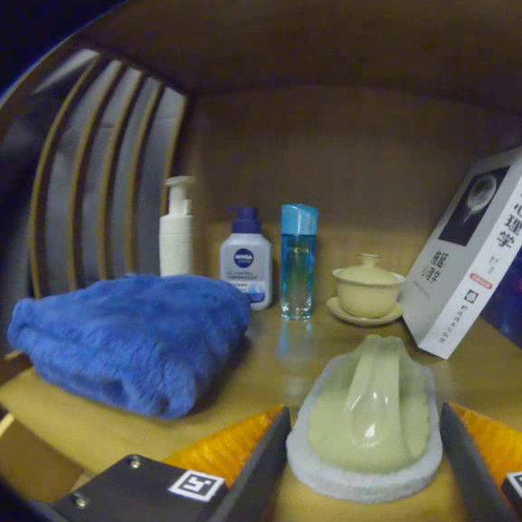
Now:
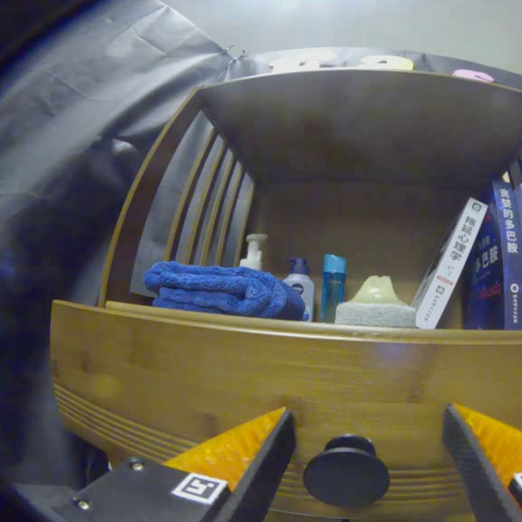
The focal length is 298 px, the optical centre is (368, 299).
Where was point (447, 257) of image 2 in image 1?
[491, 240]
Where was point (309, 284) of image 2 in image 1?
[262, 247]
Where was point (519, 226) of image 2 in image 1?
out of view
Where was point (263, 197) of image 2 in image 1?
[199, 112]
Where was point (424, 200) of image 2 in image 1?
[445, 115]
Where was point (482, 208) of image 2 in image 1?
out of view
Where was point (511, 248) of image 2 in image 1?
out of view
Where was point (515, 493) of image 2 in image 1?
on the gripper
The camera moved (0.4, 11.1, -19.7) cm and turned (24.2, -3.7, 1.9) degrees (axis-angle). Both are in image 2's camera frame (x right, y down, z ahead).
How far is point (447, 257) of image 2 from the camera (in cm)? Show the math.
In image 1: (491, 240)
Lens distortion: too large to triangulate
Depth ≈ 43.0 cm
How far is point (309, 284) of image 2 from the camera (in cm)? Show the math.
In image 1: (262, 247)
Lens distortion: too large to triangulate
Depth ≈ 53.1 cm
